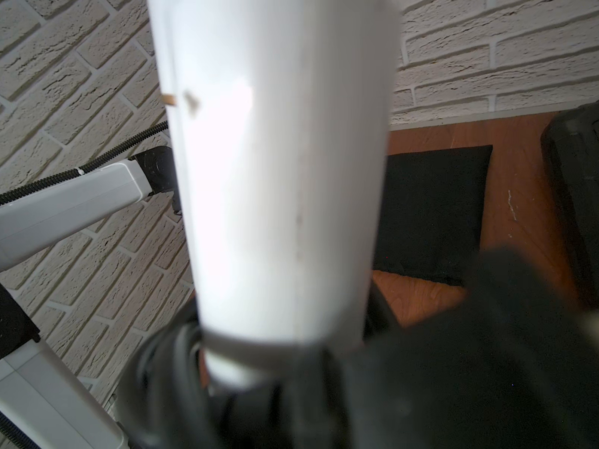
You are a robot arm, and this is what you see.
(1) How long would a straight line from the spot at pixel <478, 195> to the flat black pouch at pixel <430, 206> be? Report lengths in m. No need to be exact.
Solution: 0.07 meters
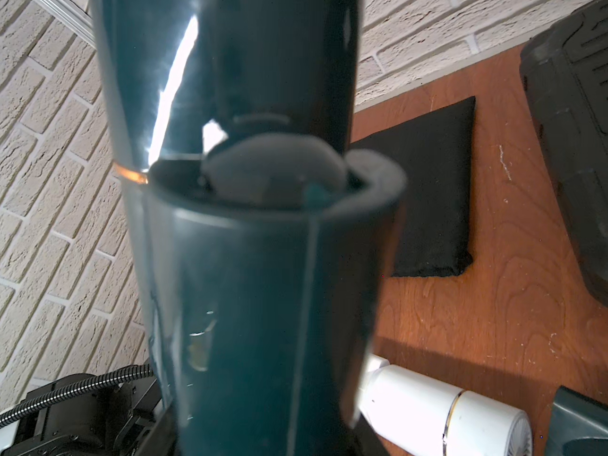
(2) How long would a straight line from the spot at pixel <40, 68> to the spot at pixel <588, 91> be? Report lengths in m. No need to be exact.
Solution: 0.88 meters
